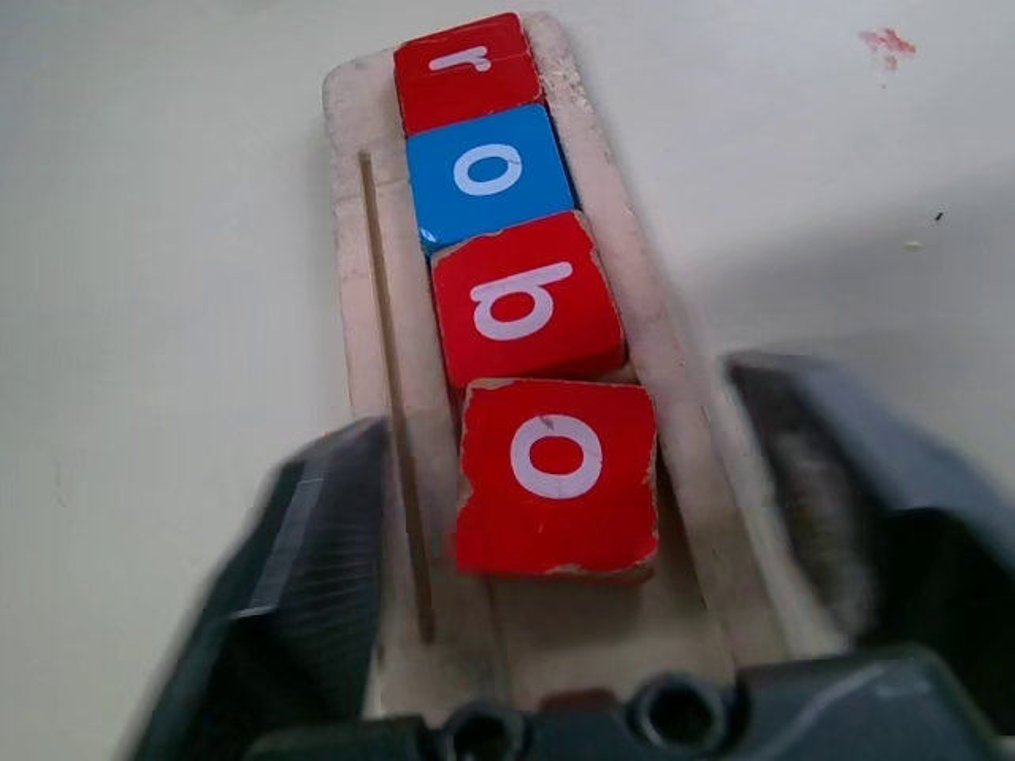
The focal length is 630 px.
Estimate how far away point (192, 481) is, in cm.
10.9
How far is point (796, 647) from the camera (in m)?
0.090
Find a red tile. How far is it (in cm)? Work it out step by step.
Location: (559, 452)
Endpoints: (555, 575), (561, 381)
Span in pixels = √((561 − 555)² + (575 − 381)²) = 194 px
Physical span ≈ 2.9 cm
Distance = focal length × physical span / span in pixels = 630 × 2.9 / 194 = 9.4 cm
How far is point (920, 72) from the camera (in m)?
0.132
